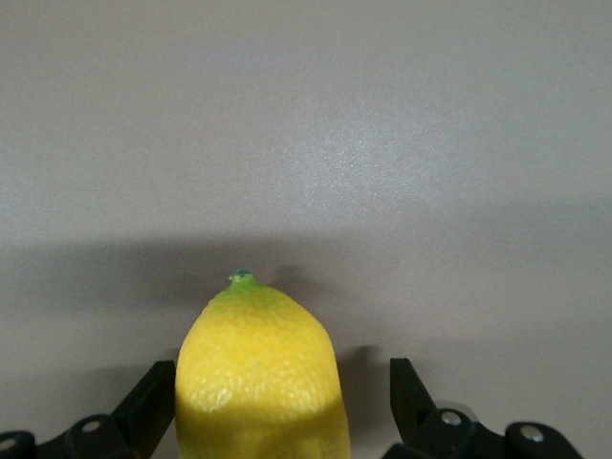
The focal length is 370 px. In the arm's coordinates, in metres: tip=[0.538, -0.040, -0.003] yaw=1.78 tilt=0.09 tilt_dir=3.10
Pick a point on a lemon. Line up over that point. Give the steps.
Lemon: pixel (260, 396)
Going straight down, the gripper lands at: (283, 365)
Offset right in the picture ≈ -0.005 m
Offset up in the picture ≈ 0.011 m, after correcting for the viewing angle (in raw pixels, the point is below the landing spot)
Picture right, in the arm's axes = (cos(yaw), sin(yaw)) = (cos(1.78), sin(1.78)) = (-0.208, 0.978)
Picture up, in the arm's axes = (-sin(yaw), cos(yaw)) = (-0.978, -0.208)
Move = offset right · picture right + offset up · picture up = -0.005 · (-0.208, 0.978) + 0.011 · (-0.978, -0.208) = (-0.010, -0.007) m
Target = tip + move = (0.538, -0.040) + (-0.010, -0.007) = (0.528, -0.047) m
Distance to move = √((-0.010)² + (-0.007)²) = 0.012 m
Lined up to begin with (within 0.02 m)? 0.012 < 0.02, so yes
